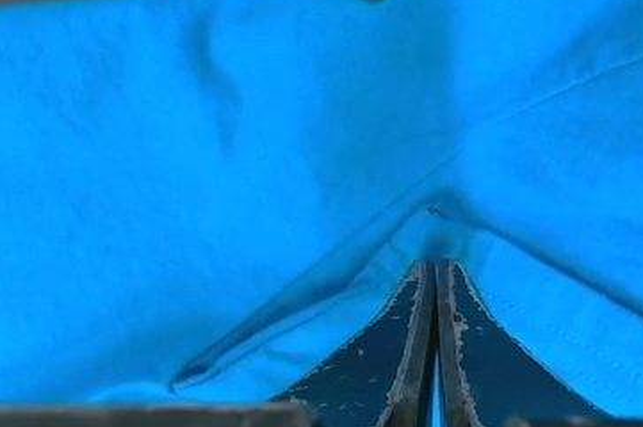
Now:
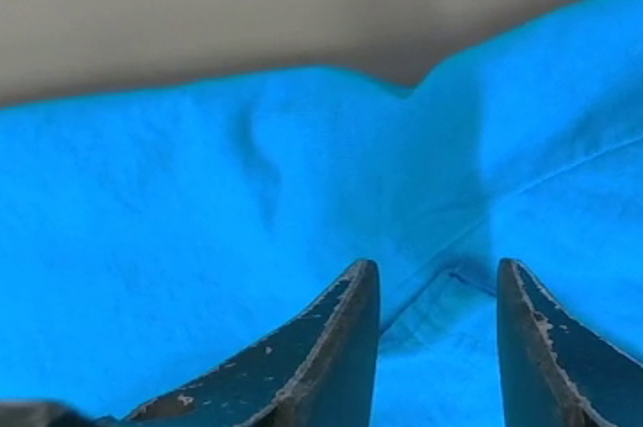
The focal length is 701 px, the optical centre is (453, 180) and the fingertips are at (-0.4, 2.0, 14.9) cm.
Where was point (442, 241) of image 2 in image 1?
[419, 171]
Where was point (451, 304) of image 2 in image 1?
[432, 241]
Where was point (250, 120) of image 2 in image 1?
[206, 32]
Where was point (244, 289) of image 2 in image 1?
[203, 220]
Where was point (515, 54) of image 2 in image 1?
out of view
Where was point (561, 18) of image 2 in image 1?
out of view
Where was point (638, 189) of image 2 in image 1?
[635, 116]
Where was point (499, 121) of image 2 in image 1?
[484, 37]
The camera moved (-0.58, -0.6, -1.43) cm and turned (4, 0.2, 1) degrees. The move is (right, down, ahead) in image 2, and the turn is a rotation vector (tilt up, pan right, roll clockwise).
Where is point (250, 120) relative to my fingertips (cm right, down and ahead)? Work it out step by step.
In image 1: (206, 32)
Lens distortion: small
Corrected for the turn = (206, 32) rotated by (-4, -0.2, -1) degrees = (204, 87)
Parallax in x = 204 − 250 = -46 px
Pixels from centre = 204 − 453 = -249 px
Depth = (focal length × move right − pixels from centre × move ahead) / parallax = (701 × (-0.58) − (-249) × (-1.43)) / (-46) = (-406.58 − 356.07) / (-46) = -762.65 / (-46) = 16.6 cm
Right of the camera = (x − centre x) × depth / focal length = (250 − 453) × 16.6 / 701 = -4.8 cm
Down from the camera = (y − centre y) × depth / focal length = (120 − 180) × 16.6 / 701 = -1.4 cm
From the fingertips = (right, down, depth) − fingertips = (-4.8, -1.4, 16.6) − (-0.4, 2.0, 14.9) = (-4.4, -3.4, 1.7) cm
Is that point where the fingertips would close? no
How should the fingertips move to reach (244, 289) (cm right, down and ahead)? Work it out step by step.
In image 1: (203, 220)
Lens distortion: small
Corrected for the turn = (203, 220) rotated by (-4, -0.2, -1) degrees = (200, 274)
Parallax in x = 200 − 244 = -44 px
Pixels from centre = 200 − 453 = -253 px
Depth = (focal length × move right − pixels from centre × move ahead) / parallax = (701 × (-0.58) − (-253) × (-1.43)) / (-44) = (-406.58 − 361.79) / (-44) = -768.37 / (-44) = 17.5 cm
Right of the camera = (x − centre x) × depth / focal length = (244 − 453) × 17.5 / 701 = -5.2 cm
Down from the camera = (y − centre y) × depth / focal length = (289 − 180) × 17.5 / 701 = 2.7 cm
From the fingertips = (right, down, depth) − fingertips = (-5.2, 2.7, 17.5) − (-0.4, 2.0, 14.9) = (-4.8, 0.7, 2.6) cm
Is that point where the fingertips would close? no
